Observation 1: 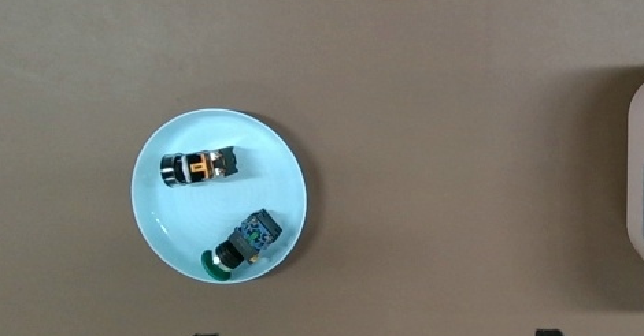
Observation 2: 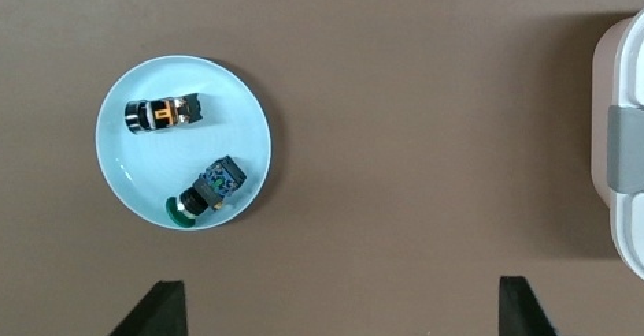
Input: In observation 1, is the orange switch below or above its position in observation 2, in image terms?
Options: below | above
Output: below
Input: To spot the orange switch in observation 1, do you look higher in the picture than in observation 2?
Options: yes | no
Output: no
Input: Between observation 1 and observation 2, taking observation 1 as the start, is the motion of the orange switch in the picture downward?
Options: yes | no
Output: no
